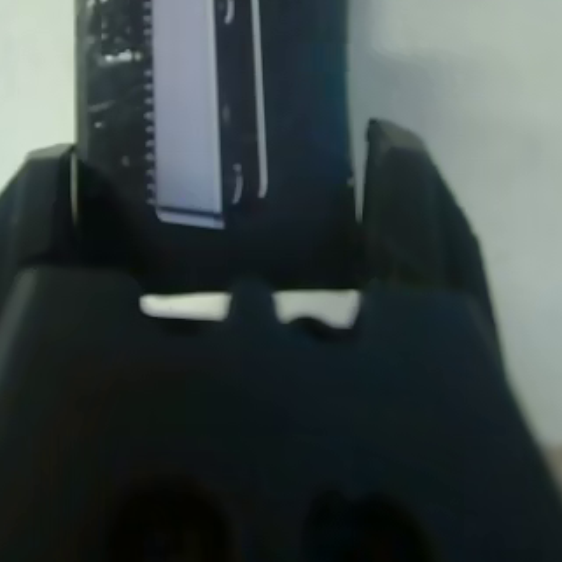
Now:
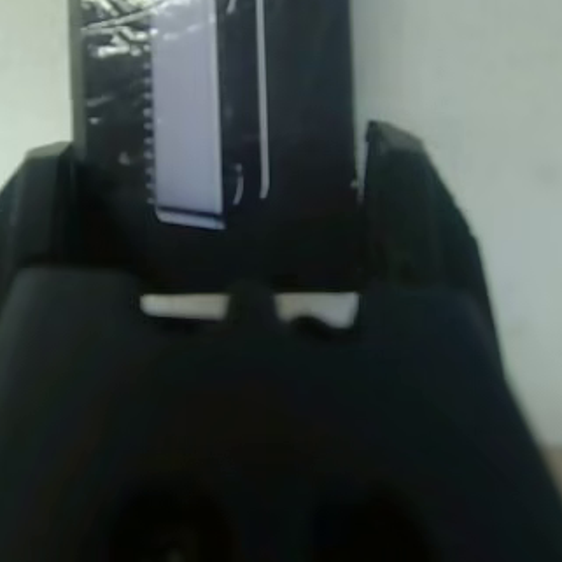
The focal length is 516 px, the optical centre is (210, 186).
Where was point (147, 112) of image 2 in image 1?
moved
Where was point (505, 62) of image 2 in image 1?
[484, 58]
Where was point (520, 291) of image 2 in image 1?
[481, 205]
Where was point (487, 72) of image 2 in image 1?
[470, 65]
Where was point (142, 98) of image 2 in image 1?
moved
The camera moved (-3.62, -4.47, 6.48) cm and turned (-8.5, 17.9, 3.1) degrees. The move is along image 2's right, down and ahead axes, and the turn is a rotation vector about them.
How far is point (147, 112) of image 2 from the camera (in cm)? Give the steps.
Same point in image 1: it moved, so can't triangulate
Depth ≈ 9.8 cm
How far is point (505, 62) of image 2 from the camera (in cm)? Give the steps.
Same point in image 1: (484, 58)
Lens distortion: small
With the camera's turn undone = (484, 58) rotated by (8.5, -17.9, -3.1) degrees = (301, -19)
Parallax in x = 301 − 505 = -204 px
Pixels from centre = 301 − 210 = 91 px
Depth = (focal length × move right − pixels from centre × move ahead) / parallax = (516 × (-3.62) − 91 × 6.48) / (-204) = (-1867.92 − 589.68) / (-204) = -2457.6 / (-204) = 12.0 cm
